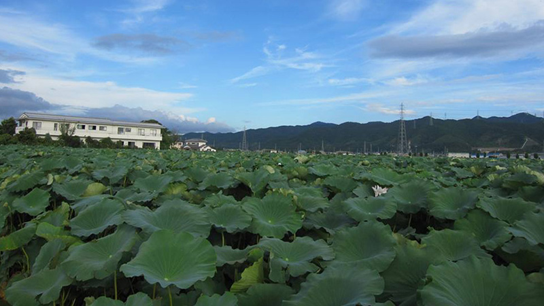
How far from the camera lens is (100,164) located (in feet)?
14.1

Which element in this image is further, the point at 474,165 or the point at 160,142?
the point at 160,142

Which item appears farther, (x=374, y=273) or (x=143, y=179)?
(x=143, y=179)

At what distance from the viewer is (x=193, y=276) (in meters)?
1.00

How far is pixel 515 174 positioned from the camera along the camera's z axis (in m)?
2.49

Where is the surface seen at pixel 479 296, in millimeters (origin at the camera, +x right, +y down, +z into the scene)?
(498, 344, 838)

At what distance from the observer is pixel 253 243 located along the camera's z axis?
1694 mm

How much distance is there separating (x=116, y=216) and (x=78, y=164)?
3143mm

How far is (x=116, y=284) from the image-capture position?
120 centimetres

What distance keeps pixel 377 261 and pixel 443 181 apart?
1.95 meters

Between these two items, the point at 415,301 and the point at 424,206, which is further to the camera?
the point at 424,206

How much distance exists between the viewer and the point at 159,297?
105cm

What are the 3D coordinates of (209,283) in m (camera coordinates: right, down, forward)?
(-0.20, 0.42, 1.13)

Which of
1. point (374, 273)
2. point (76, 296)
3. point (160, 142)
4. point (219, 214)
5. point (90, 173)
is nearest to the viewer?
point (374, 273)

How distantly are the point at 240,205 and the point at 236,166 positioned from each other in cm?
320

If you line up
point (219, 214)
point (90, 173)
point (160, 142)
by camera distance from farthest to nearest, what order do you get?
point (160, 142), point (90, 173), point (219, 214)

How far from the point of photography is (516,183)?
2.27 metres

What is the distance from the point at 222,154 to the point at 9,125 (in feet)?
142

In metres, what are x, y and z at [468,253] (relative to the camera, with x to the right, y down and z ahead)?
(0.65, 0.33, 1.15)

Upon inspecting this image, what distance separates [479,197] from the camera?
5.57 feet

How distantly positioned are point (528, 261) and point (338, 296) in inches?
29.2

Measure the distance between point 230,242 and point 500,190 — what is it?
1.88m

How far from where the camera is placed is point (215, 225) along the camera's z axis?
148 centimetres
